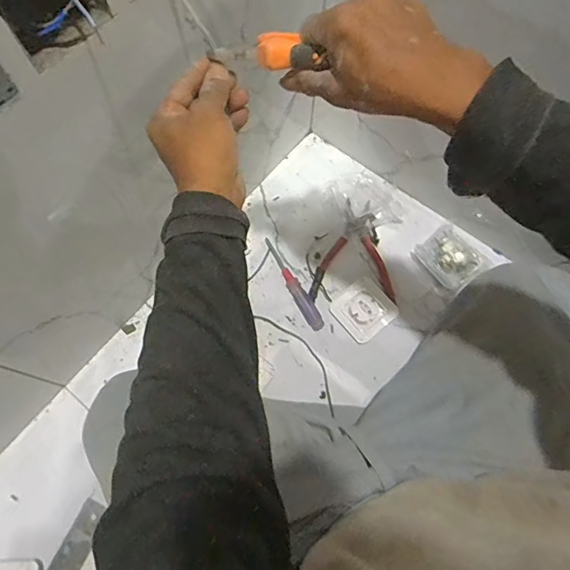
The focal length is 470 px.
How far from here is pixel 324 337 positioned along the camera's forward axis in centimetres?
73.0

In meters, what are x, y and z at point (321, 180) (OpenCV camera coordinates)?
(0.064, -0.183, 0.821)

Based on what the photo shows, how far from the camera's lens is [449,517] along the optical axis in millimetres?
394

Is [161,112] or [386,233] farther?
[386,233]

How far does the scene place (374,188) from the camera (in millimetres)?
800

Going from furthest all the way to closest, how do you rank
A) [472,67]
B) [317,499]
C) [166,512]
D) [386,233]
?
[386,233]
[317,499]
[472,67]
[166,512]

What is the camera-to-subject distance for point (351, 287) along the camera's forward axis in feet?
2.452

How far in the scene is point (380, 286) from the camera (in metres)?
0.757

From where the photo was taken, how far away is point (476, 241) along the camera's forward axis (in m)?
0.787

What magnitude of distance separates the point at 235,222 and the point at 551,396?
41.1 centimetres

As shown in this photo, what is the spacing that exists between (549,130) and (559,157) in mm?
20

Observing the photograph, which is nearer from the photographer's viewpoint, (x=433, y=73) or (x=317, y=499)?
(x=433, y=73)

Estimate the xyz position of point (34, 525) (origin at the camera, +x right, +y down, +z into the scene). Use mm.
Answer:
(-349, 335, 662)

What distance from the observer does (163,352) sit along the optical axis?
0.325 metres

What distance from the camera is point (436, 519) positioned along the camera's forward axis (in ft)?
1.318

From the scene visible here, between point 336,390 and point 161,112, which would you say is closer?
point 161,112

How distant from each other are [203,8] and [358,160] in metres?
0.457

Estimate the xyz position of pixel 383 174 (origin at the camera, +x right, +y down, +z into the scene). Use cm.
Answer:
(17.1, -19.3, 82.1)

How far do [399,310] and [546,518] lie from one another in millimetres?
441

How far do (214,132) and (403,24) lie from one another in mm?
160

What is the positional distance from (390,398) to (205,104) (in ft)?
1.389

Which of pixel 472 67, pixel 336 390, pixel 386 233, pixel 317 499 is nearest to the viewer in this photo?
pixel 472 67

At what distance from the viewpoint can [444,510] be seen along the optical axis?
1.351 ft
